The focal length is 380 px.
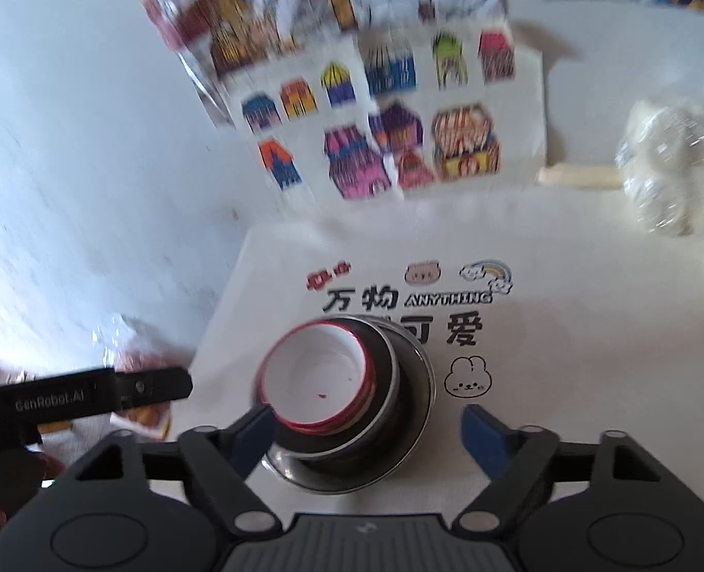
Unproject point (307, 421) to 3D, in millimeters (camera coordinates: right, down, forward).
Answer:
(-33, 98, 264)

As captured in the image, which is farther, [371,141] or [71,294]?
[71,294]

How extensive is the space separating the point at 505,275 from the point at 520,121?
7.40 inches

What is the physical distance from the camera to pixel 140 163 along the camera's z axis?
52.8 centimetres

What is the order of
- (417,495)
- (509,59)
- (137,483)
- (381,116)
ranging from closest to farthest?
1. (137,483)
2. (417,495)
3. (509,59)
4. (381,116)

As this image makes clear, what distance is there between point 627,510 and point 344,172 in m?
0.494

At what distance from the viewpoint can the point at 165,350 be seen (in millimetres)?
1056

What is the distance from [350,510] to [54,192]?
2.609 feet

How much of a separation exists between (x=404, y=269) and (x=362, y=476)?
0.235 meters

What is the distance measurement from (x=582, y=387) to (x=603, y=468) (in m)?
0.247

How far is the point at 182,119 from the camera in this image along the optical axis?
0.459 meters

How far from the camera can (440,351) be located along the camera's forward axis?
0.338 meters

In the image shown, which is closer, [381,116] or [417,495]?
[417,495]

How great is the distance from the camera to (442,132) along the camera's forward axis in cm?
42.4

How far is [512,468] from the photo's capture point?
6.8 centimetres

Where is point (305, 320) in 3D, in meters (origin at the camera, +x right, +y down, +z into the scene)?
(-0.052, 0.038, 0.424)

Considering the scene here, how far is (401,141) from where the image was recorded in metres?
0.443

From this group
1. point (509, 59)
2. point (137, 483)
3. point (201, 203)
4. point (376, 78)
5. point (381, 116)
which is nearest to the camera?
point (137, 483)

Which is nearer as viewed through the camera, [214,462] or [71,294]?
[214,462]

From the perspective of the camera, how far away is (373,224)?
1.618 feet

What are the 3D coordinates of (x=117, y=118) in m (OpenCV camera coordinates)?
(-0.357, -0.262, 0.461)

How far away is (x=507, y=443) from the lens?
89 millimetres

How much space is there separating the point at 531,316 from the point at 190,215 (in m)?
0.544
